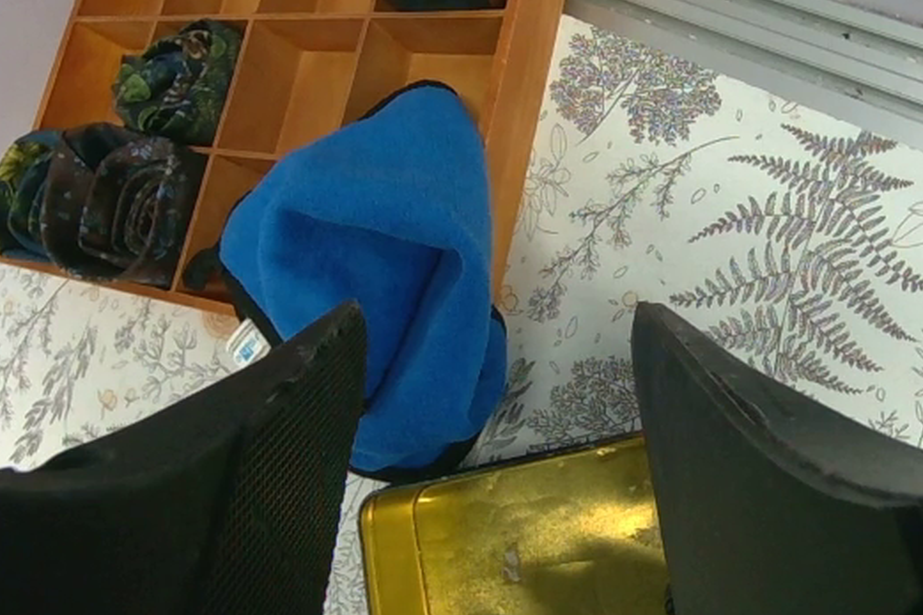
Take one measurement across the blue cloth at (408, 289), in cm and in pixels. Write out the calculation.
True span ≈ 13.5 cm
Endpoints: (315, 144), (488, 414)
Apparent span = √((488 - 315)² + (414 - 144)²) = 321 px
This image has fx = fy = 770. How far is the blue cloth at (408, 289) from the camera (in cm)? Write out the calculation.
Depth = focal length · true span / apparent span = 770 · 13.5 / 321 = 32.4 cm
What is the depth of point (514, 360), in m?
0.382
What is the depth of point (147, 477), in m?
0.067
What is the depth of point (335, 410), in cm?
12.1
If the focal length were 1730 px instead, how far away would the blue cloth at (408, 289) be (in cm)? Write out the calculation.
Depth = focal length · true span / apparent span = 1730 · 13.5 / 321 = 72.8 cm
